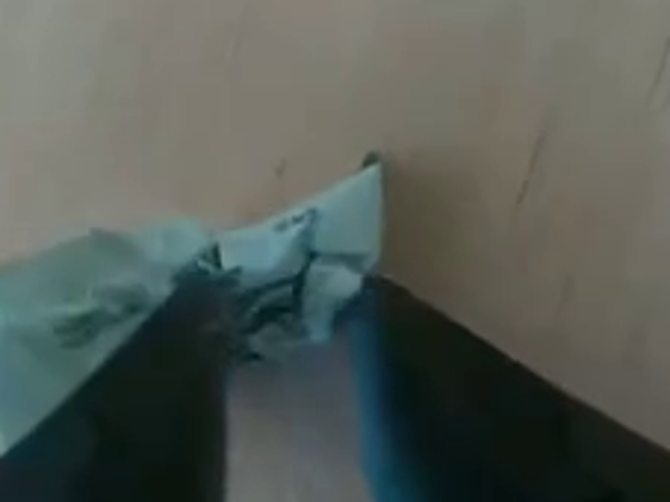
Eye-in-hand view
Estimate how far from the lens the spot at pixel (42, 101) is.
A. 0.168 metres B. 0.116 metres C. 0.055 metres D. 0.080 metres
B.
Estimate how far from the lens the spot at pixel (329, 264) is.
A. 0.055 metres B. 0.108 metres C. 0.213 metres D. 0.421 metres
B.
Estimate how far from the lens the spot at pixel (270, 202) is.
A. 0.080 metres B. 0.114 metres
B.
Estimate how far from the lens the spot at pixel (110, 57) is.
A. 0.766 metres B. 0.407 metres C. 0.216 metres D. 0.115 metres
D.
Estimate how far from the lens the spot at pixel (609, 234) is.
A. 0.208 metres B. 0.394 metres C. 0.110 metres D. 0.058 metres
C.
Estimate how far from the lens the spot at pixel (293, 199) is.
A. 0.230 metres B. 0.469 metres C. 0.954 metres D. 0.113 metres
D.
